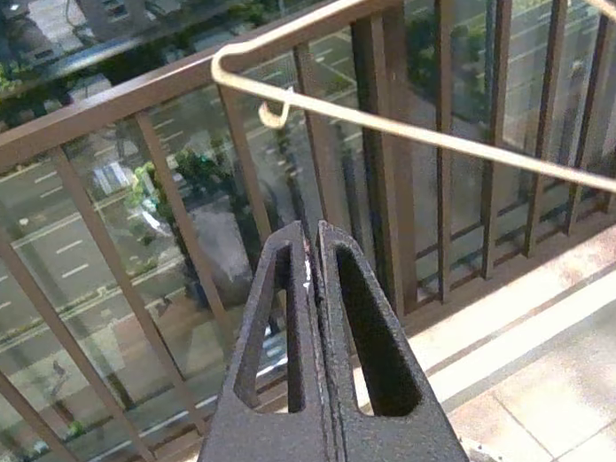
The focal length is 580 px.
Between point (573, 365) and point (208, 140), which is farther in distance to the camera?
point (573, 365)

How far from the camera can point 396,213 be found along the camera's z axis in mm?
1122

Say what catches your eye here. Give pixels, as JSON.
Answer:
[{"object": "hanger", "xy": [443, 144]}]

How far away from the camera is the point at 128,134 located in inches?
31.44

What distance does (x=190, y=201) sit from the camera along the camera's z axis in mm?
912

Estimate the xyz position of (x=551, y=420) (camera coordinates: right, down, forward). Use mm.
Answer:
(581, 458, 1417)

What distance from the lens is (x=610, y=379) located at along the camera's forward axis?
148.3cm

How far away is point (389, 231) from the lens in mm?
1134

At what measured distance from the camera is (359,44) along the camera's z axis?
923mm

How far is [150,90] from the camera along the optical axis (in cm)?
78.4

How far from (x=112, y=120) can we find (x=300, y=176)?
13.48 inches

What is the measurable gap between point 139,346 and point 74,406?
0.167 metres

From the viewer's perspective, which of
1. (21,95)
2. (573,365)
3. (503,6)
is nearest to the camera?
(21,95)

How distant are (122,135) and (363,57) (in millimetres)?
395

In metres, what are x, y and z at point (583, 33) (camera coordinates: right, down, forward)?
(0.514, -0.371, 1.161)

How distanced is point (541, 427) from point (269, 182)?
0.930 m

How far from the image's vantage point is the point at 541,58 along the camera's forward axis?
1.147 metres

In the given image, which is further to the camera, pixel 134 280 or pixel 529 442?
pixel 529 442
